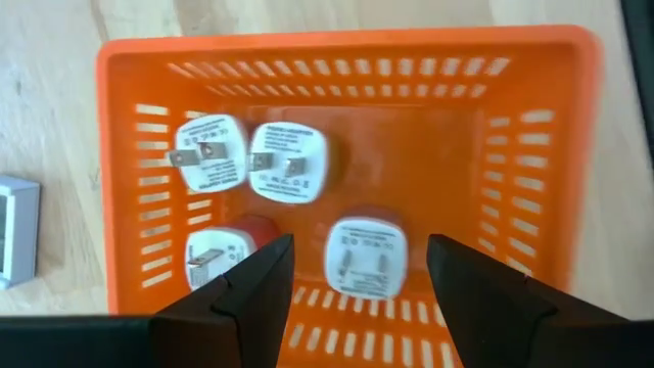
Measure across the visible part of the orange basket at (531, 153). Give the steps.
Actual size: about 14.6 cm
Opposite edges: (105, 207), (582, 194)
Apparent size = sqrt((582 - 105)^2 + (207 - 194)^2) = 477 px
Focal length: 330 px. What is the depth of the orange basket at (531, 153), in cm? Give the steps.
Depth = focal length * actual size / apparent size = 330 * 14.6 / 477 = 10.1 cm
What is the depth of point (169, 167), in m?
0.131
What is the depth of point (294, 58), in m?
0.102
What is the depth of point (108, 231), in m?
0.114
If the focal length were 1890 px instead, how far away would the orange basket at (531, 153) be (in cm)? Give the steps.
Depth = focal length * actual size / apparent size = 1890 * 14.6 / 477 = 57.8 cm
